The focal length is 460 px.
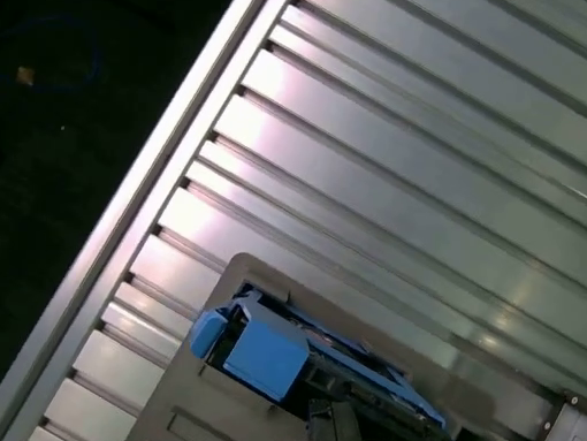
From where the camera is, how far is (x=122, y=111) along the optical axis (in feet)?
3.740

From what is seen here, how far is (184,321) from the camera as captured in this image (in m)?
0.326

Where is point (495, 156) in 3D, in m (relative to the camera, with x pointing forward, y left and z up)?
(0.337, -0.151, 0.048)

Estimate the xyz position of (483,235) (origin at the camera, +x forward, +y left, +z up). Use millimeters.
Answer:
(333, -141, -11)

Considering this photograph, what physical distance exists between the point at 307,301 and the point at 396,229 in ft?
0.273

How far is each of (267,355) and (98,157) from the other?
109.0 cm

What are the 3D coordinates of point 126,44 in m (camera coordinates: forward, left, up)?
(1.156, 0.418, 0.439)

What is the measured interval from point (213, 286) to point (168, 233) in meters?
0.051

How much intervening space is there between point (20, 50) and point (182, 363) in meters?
1.162

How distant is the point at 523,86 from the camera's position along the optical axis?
0.340 m

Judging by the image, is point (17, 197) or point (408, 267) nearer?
point (408, 267)

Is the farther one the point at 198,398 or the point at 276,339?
the point at 198,398

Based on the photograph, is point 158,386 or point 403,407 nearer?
point 403,407

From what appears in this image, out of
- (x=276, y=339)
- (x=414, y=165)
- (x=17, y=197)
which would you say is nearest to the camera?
(x=276, y=339)

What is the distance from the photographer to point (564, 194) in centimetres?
33.5

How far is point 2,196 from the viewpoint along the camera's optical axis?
112.9cm

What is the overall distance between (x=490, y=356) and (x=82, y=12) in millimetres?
1242

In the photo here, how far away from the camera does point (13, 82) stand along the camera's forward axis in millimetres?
1153

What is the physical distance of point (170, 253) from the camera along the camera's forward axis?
13.02 inches

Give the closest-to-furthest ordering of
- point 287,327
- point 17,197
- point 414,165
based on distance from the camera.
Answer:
point 287,327 < point 414,165 < point 17,197

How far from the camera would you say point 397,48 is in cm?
34.1

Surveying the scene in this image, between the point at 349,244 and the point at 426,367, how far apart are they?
0.342 feet

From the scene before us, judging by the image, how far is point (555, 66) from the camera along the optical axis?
0.341 m
